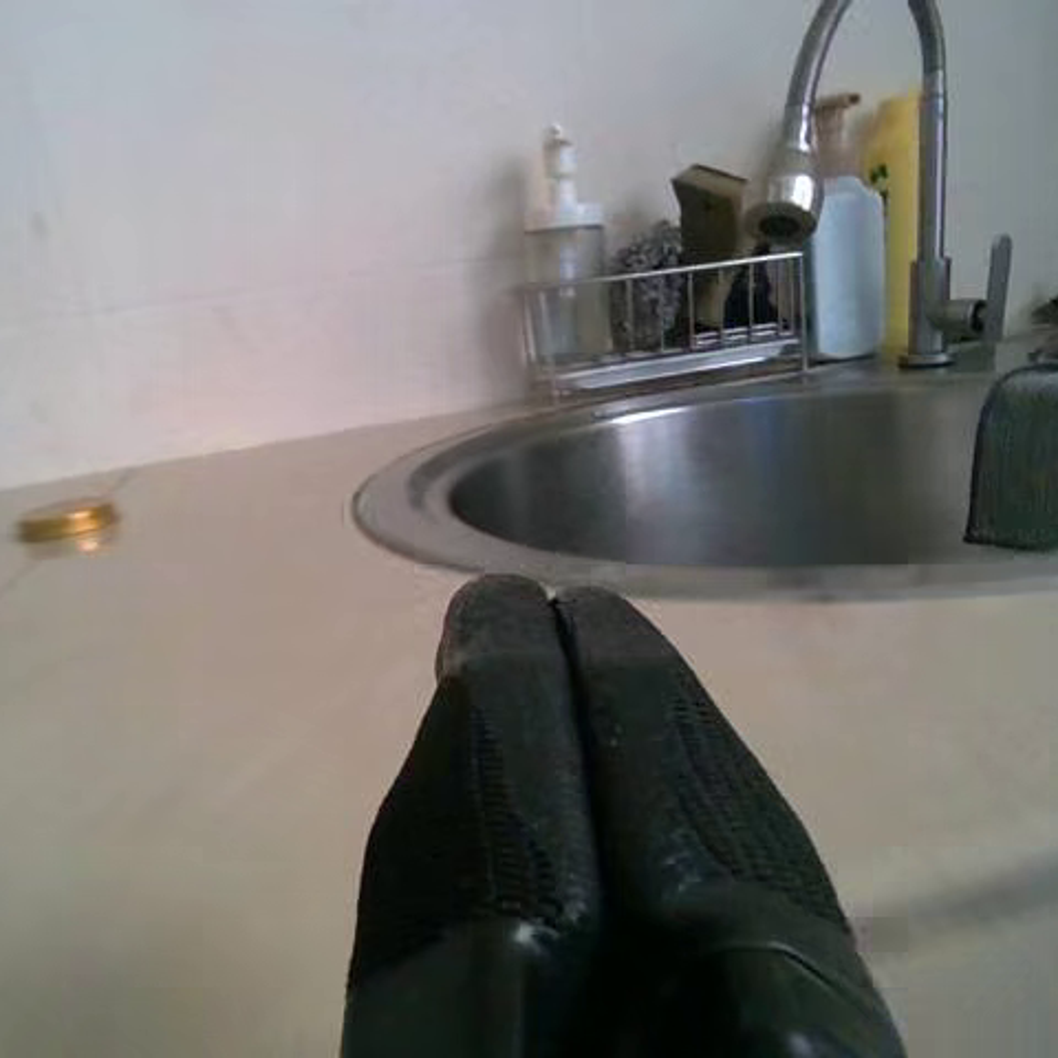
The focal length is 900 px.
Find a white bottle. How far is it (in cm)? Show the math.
Location: (845, 252)
Edges: (846, 95), (846, 358)
Size in pixels = 358 - 95 = 263 px
True size: about 18.8 cm
Depth = focal length * true size / size in pixels = 900 * 18.8 / 263 = 64.3 cm
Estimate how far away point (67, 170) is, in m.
0.596
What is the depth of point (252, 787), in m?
0.189
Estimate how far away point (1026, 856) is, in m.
0.139
